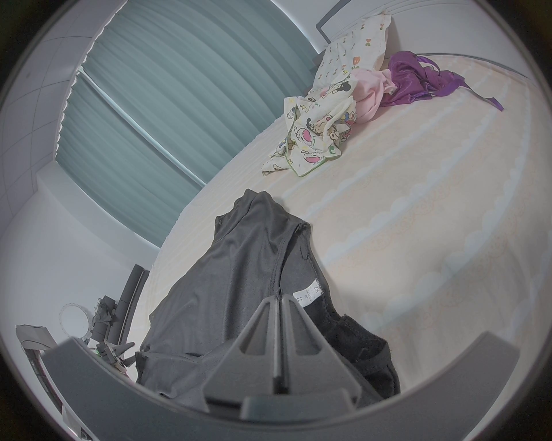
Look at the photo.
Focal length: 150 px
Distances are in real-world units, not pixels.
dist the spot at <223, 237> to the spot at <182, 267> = 25.4 centimeters
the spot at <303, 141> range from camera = 29.3 centimeters
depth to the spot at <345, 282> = 12.6 centimeters
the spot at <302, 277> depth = 15.5 centimeters
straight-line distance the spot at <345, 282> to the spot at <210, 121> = 165.9 centimeters
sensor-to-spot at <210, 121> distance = 122.4 centimeters
